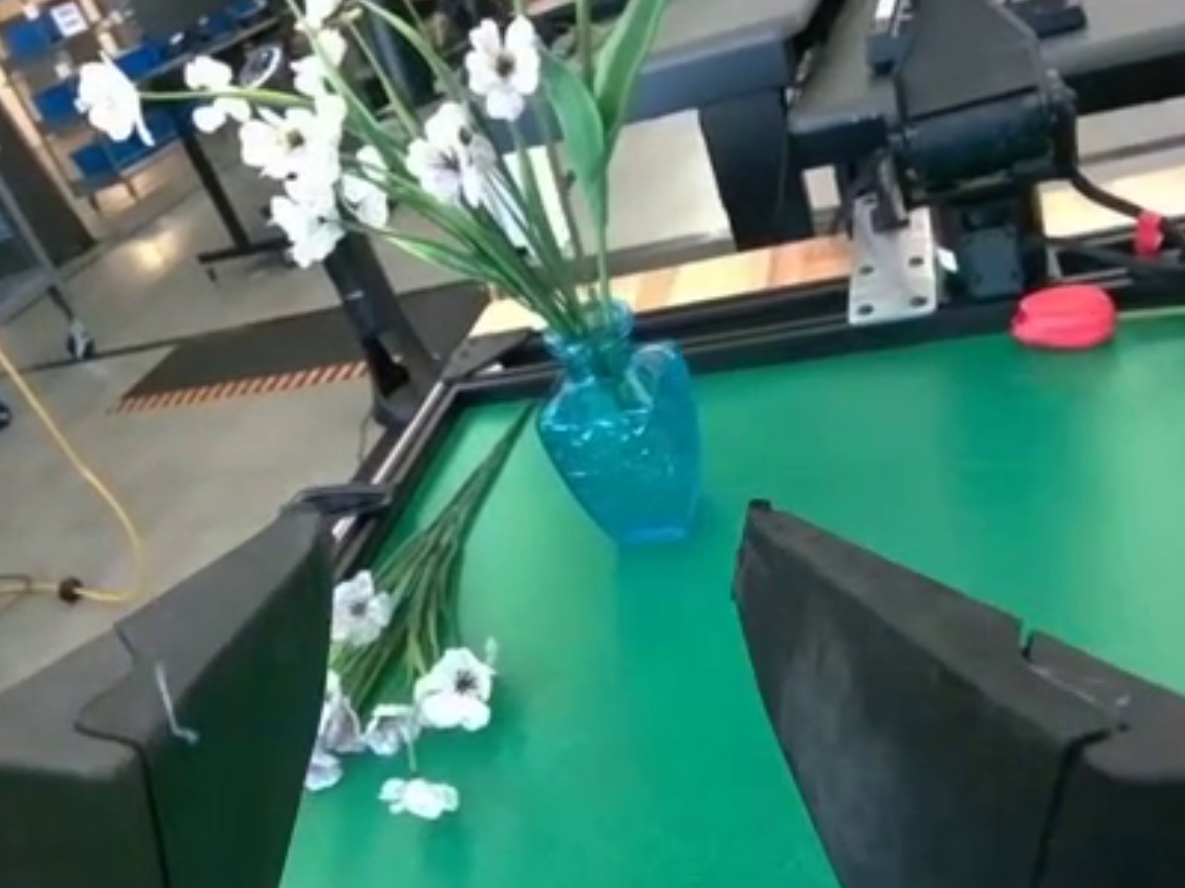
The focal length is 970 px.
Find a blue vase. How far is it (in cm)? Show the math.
Pixel: (619, 432)
Edge pixels: (539, 423), (696, 423)
Span in the image = 696 - 539 = 157 px
Physical span ≈ 8.0 cm
Distance = focal length × physical span / span in the image = 970 × 8.0 / 157 = 49.4 cm
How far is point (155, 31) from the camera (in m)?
3.716
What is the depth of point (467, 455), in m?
0.662
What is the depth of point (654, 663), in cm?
44.0
